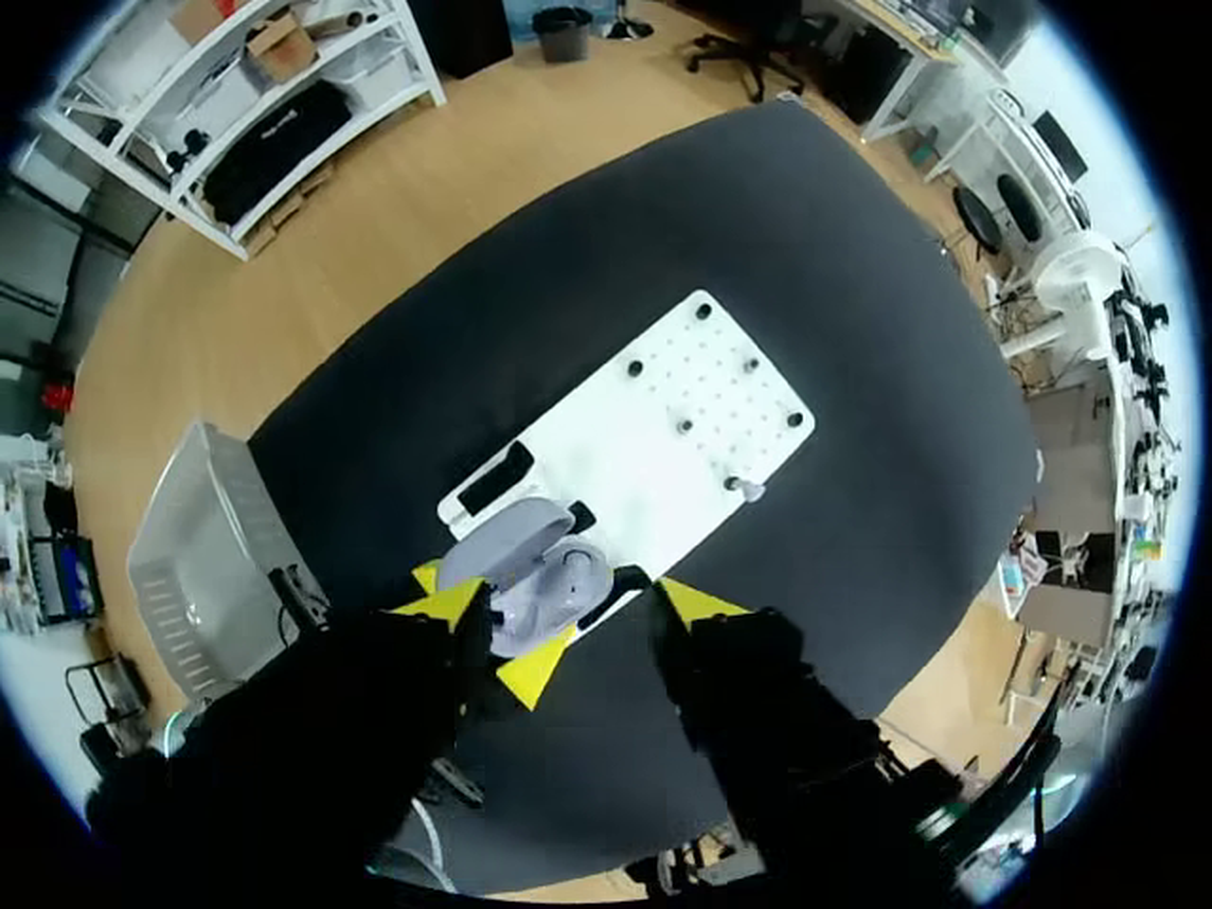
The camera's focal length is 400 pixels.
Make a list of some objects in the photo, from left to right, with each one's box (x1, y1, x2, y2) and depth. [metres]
- cardboard box: [269, 189, 305, 229], 1.153 m
- white pegboard: [437, 290, 814, 579], 0.314 m

